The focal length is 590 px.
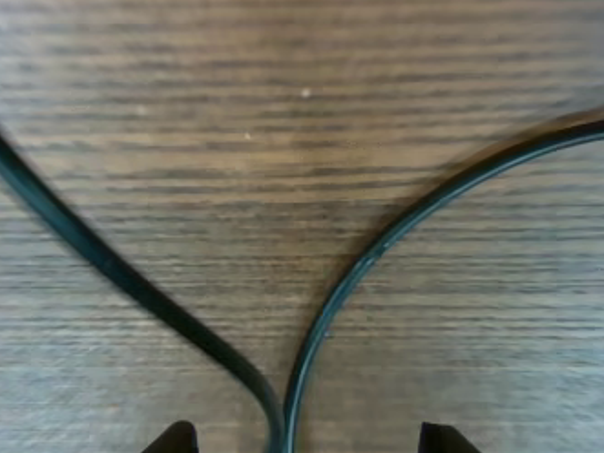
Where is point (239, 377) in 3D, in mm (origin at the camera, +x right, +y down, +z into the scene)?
(-13, 32, 125)

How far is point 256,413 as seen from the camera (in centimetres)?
12.8

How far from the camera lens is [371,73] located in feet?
0.343

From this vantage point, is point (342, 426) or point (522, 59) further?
point (342, 426)

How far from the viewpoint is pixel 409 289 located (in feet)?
0.390

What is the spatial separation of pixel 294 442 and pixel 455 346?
1.64 inches

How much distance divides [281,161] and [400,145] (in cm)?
2.2

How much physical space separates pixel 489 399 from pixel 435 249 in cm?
3.8

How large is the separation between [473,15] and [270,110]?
0.039 meters

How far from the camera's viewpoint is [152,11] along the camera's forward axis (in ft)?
0.330

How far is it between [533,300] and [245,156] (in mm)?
65

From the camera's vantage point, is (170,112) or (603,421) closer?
(170,112)

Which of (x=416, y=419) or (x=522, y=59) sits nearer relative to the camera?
(x=522, y=59)

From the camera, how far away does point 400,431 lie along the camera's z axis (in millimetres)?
130

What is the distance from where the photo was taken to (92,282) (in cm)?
11.7

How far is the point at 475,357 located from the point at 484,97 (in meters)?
0.054

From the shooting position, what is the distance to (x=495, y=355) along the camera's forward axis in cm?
12.4

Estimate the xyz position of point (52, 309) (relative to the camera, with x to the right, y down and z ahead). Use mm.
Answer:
(-50, 17, 119)

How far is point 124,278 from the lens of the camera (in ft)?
0.384

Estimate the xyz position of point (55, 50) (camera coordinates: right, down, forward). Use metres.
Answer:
(-0.042, -0.030, 0.102)

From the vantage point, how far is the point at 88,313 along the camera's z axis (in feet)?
0.392
